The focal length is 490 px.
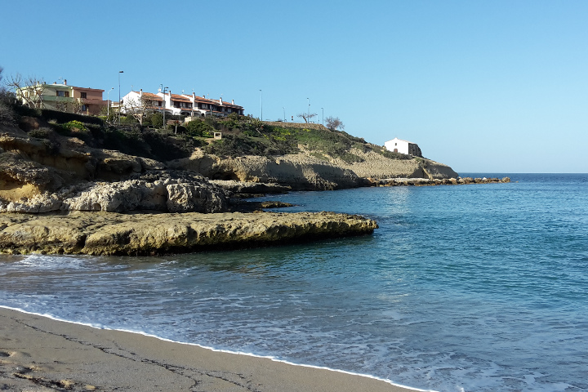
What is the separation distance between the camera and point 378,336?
302 inches

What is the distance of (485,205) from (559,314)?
100 feet

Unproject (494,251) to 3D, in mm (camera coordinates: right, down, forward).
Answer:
(6875, 1918, 16859)

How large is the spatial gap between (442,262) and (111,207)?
40.2ft

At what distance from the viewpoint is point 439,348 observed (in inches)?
283

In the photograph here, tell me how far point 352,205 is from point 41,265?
83.3 ft

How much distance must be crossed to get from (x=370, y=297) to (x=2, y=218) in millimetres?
11947

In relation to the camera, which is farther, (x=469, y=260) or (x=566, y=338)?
(x=469, y=260)

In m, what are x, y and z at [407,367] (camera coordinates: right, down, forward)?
(1.48, 2.23, 6.42)

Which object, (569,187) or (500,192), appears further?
(569,187)

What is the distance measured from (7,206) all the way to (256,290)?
11762 millimetres

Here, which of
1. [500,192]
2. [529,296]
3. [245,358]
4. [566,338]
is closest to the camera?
[245,358]

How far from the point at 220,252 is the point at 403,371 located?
31.6 feet

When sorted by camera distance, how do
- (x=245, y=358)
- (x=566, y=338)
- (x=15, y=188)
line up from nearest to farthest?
(x=245, y=358) → (x=566, y=338) → (x=15, y=188)

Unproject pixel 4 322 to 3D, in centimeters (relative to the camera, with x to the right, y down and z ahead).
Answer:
(-446, 194, 757)

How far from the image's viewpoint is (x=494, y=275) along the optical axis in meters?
12.9

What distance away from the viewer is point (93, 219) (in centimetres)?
1611

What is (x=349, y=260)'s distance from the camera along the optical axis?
574 inches

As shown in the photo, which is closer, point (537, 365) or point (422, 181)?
point (537, 365)

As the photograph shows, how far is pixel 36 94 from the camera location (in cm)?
5022

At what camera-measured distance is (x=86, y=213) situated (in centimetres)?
1800

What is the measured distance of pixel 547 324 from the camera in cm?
852

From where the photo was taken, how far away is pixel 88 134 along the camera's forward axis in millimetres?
33031
